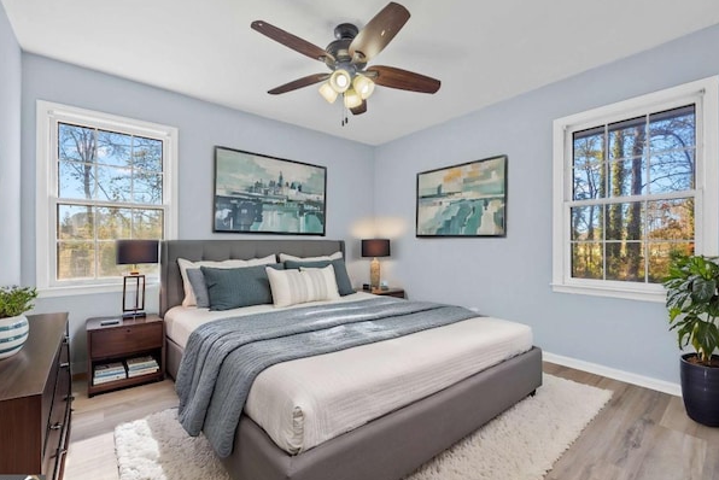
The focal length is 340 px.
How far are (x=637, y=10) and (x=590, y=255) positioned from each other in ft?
6.27

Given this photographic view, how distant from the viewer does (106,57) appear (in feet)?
9.06

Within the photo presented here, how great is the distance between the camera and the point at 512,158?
3.65 metres

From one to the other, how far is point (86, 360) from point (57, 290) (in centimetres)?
65

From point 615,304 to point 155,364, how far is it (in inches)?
156

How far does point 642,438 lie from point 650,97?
8.21ft

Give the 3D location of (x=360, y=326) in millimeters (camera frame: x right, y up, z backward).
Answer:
(2, -597, -2356)

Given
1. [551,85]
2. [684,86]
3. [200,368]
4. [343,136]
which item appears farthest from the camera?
[343,136]

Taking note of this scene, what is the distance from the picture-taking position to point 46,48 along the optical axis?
265cm

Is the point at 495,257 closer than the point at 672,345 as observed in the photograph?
No

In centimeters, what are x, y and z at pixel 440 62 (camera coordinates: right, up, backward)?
(68, 149, -289)

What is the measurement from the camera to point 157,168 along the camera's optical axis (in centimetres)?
341

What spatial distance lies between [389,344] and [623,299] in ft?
7.38

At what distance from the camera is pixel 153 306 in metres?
3.28

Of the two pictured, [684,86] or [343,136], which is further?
[343,136]

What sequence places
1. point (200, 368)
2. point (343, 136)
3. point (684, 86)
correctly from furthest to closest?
point (343, 136) → point (684, 86) → point (200, 368)

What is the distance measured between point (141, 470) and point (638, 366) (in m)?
3.60

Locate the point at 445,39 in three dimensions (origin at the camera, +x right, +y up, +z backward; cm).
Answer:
(64, 149, -257)

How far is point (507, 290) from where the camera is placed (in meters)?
3.68

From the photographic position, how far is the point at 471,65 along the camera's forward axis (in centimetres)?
296

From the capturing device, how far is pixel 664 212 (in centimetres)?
280

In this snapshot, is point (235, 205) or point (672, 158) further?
point (235, 205)

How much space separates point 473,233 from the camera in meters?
3.99
